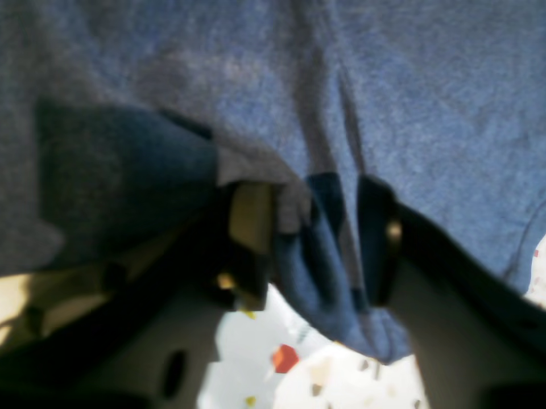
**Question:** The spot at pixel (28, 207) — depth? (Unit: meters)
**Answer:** Somewhere near 0.084 m.

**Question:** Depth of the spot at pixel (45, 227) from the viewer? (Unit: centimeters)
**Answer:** Its depth is about 8.6 cm.

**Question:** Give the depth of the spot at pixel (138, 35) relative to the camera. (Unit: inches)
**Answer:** About 3.3 in from the camera.

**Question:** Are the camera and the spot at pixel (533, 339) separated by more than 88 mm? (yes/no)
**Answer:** no

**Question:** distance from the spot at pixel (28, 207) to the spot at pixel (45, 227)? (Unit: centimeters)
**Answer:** Somewhere around 0.6 cm.

